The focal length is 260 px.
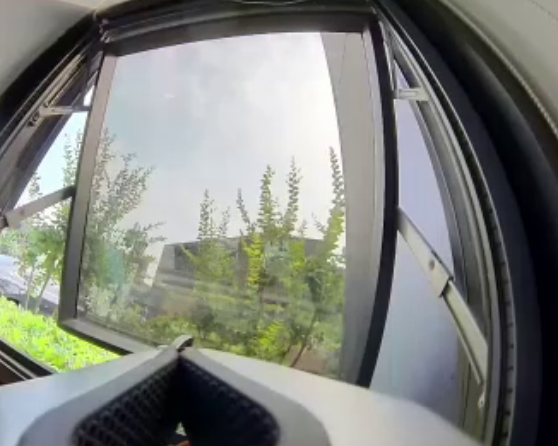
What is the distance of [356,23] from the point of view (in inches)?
20.65

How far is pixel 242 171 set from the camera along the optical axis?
51.9 centimetres

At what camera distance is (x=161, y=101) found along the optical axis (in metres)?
0.54

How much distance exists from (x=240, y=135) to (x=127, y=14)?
44.9 centimetres

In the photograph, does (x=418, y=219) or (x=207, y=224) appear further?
(x=207, y=224)

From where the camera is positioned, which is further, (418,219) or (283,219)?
(283,219)

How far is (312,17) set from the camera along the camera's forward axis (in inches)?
20.40

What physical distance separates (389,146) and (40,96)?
2.213 ft

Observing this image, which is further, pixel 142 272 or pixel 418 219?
pixel 142 272

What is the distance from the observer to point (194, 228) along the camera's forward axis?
1.663ft

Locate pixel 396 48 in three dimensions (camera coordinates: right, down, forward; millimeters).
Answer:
(232, -305, 438)

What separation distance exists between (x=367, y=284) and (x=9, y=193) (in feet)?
2.30

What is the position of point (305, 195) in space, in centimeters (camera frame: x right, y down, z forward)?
(5.1, -5.2, 51.5)

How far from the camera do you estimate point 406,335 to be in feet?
1.40

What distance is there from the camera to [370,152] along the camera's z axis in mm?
525

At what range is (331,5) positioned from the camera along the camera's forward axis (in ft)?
1.62

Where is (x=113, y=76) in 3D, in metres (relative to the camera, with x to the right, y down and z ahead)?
(-0.414, -0.412, 0.544)

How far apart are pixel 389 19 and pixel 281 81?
0.802ft

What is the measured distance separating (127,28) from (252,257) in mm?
650

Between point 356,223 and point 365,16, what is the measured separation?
444 millimetres

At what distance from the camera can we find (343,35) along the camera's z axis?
1.811ft
